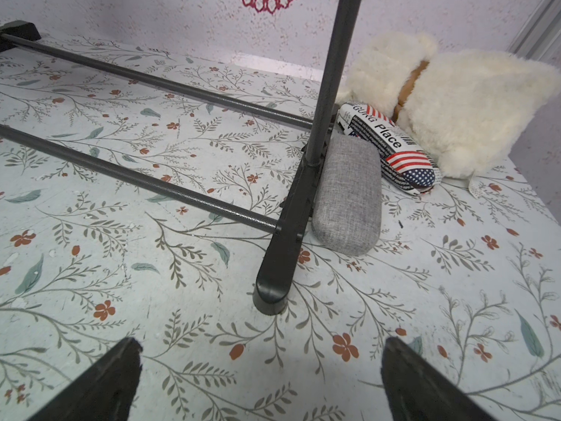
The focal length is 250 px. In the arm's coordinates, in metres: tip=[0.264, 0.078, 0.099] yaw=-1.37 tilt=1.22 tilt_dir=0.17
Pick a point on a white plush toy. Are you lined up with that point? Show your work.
White plush toy: pixel (463, 100)
Spot straight below the gripper: (251, 399)
Error right in the image ≈ 0.226 m
Error up in the image ≈ 0.249 m
Image right, in the arm's axes = (cos(yaw), sin(yaw)) = (cos(-1.37), sin(-1.37)) = (0.199, -0.980)
Image up, in the arm's axes = (-sin(yaw), cos(yaw)) = (0.980, 0.199)
Move = error right · image right + error up · image up = 0.226 · (0.199, -0.980) + 0.249 · (0.980, 0.199) = (0.289, -0.172) m
New position = tip + move = (0.264, 0.078) + (0.289, -0.172) = (0.553, -0.094) m
Distance to move = √(0.289² + (-0.172)²) = 0.336 m
Lined up (within 0.02 m)? 0.336 ≥ 0.02, so no
